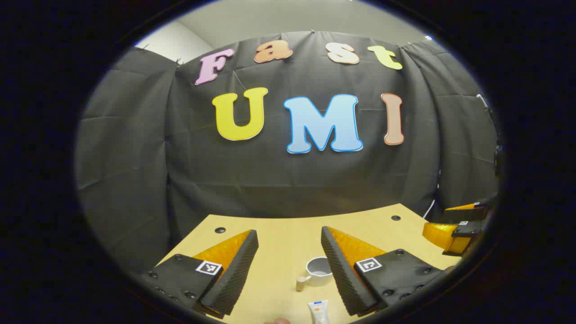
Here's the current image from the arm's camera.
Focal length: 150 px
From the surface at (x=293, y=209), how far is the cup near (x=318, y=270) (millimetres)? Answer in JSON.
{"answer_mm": 499}
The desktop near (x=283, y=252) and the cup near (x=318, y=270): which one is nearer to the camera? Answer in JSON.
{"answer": "cup"}
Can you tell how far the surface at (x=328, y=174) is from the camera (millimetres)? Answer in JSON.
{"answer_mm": 763}
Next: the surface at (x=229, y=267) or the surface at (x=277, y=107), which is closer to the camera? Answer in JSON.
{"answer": "surface at (x=229, y=267)"}
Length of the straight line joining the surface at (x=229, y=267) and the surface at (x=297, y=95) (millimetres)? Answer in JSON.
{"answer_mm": 826}
